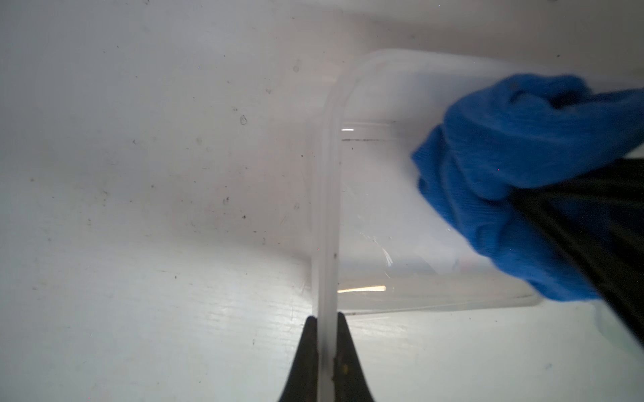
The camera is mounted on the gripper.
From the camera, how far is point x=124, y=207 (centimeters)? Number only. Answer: 13.8
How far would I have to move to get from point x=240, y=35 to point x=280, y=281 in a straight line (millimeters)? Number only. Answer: 150
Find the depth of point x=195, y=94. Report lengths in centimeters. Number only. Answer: 14.0
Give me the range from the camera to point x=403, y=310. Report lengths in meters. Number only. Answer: 0.156
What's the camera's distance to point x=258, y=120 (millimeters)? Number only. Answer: 144
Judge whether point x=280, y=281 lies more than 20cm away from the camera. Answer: No.
